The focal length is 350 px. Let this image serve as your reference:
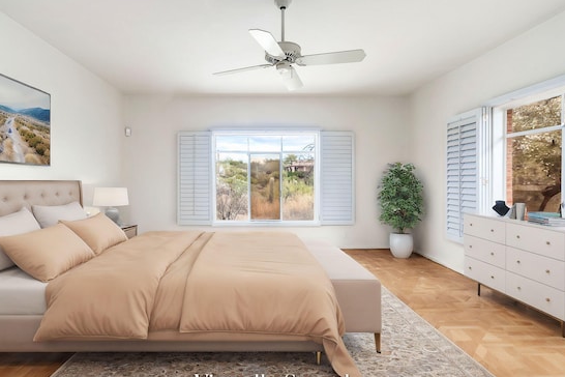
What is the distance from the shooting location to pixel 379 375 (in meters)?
2.15

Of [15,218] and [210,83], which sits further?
[210,83]

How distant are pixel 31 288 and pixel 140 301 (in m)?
0.72

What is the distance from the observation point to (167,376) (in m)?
2.07

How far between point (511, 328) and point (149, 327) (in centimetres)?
280

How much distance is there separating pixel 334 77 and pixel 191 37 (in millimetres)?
2138

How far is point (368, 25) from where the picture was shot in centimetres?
328

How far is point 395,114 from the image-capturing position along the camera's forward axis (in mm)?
6049

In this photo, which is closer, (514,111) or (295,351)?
(295,351)

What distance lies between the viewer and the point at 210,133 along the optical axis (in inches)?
226

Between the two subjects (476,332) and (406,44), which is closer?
(476,332)

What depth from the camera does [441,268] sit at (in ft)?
16.1

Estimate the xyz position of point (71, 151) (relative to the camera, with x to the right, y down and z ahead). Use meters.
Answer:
(-2.50, -0.44, 3.98)

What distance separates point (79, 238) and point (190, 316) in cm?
127

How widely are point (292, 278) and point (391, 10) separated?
2.40 m

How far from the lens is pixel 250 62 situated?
421 centimetres

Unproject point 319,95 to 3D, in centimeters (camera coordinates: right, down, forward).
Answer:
(60, -155, 581)

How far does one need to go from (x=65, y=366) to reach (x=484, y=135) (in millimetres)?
4604

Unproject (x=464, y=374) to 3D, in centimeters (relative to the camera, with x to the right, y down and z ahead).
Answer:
(111, 114, 220)

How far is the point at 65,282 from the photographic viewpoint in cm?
208

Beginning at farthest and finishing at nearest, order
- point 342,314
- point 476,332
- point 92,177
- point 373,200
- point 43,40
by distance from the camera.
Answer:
point 373,200, point 92,177, point 43,40, point 476,332, point 342,314

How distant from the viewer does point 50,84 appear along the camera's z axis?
140 inches

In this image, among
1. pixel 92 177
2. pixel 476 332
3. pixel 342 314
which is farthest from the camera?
pixel 92 177
